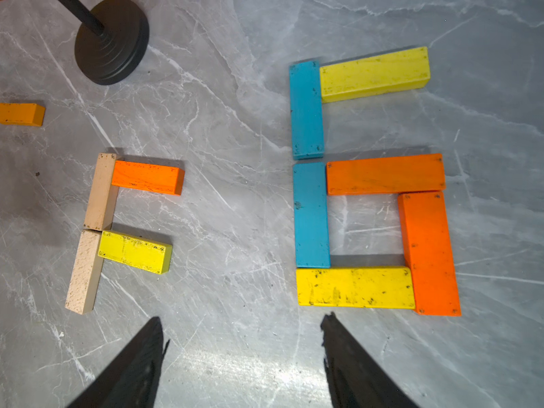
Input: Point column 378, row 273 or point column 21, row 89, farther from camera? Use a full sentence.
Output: Of point column 378, row 273 and point column 21, row 89, the one farther from the camera is point column 21, row 89.
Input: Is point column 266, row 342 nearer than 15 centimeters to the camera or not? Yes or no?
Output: no
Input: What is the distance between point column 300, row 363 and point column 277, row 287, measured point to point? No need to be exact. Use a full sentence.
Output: Measured in 3D, the distance from point column 300, row 363 to point column 277, row 287 is 7 centimeters.
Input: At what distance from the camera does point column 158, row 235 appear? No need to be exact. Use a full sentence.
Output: The camera is separated from point column 158, row 235 by 26 centimeters.
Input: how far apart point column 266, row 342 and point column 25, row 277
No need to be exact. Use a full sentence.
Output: A string stretched from point column 266, row 342 to point column 25, row 277 would measure 34 centimeters.
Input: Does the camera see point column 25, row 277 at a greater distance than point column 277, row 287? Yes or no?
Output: yes
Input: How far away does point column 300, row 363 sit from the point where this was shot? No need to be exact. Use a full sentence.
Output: The estimated depth of point column 300, row 363 from the camera is 22 centimeters.
